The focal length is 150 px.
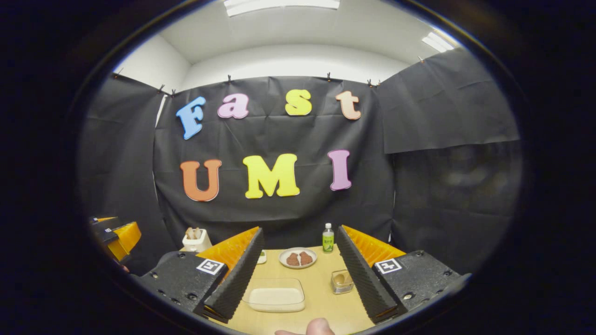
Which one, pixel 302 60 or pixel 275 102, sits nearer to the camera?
pixel 275 102

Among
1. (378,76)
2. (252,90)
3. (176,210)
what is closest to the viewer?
(176,210)

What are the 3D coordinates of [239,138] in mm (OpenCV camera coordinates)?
(-429, -259, 1005)

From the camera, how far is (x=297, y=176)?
1058mm

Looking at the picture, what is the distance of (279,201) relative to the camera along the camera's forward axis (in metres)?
1.01

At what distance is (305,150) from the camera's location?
1.09m

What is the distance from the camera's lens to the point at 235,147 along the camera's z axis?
994 millimetres

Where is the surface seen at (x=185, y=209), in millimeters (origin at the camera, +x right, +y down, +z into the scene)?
(-847, 324, 846)

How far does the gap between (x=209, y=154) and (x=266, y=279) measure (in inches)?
37.81

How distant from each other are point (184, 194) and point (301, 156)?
95.1 centimetres

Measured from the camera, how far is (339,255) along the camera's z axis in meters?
0.72

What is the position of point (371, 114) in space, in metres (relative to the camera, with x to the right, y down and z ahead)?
(0.672, -0.589, 1.194)

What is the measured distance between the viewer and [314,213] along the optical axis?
103.9cm

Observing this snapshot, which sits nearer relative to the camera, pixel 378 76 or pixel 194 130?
pixel 194 130

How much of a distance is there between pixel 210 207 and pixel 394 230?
4.791 ft

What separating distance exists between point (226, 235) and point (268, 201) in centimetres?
43.3

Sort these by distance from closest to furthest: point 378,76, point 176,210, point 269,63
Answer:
point 176,210, point 269,63, point 378,76

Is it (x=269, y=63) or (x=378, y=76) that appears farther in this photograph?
(x=378, y=76)

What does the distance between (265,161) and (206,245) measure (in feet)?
2.43

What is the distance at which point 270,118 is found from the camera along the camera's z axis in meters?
1.06

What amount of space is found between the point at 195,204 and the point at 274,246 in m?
0.68

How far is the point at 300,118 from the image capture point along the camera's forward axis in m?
1.11

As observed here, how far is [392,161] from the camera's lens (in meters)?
1.11
